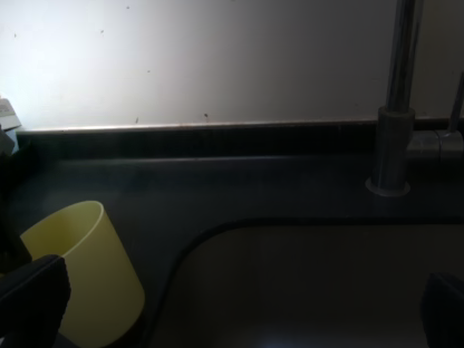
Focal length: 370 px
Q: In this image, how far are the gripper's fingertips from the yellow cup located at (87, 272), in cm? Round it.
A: 17 cm
